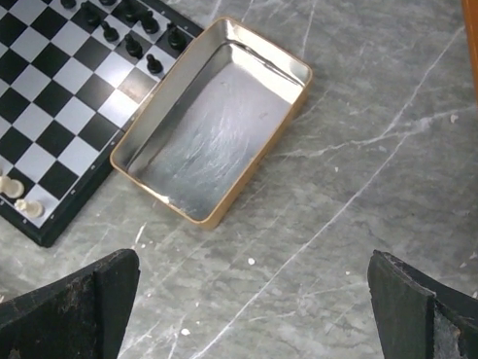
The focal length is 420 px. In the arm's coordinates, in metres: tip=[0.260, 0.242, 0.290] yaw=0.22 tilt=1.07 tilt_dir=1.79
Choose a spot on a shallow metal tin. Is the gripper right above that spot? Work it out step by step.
Shallow metal tin: at (221, 107)
Spot straight below the gripper: (265, 282)
Error right in the picture ≈ -0.047 m
Error up in the picture ≈ 0.185 m
Picture right, in the arm's axes = (cos(yaw), sin(yaw)) = (cos(0.22), sin(0.22)) = (0.976, 0.218)
Picture up, in the arm's axes = (-sin(yaw), cos(yaw)) = (-0.218, 0.976)
Move = error right * picture right + error up * picture up = -0.047 * (0.976, 0.218) + 0.185 * (-0.218, 0.976) = (-0.086, 0.170) m
Target = tip + move = (0.260, 0.242) + (-0.086, 0.170) = (0.174, 0.412) m
Length of the move = sqrt((-0.086)^2 + 0.170^2) = 0.191 m
Lined up (within 0.02 m)? 0.191 >= 0.02, so no
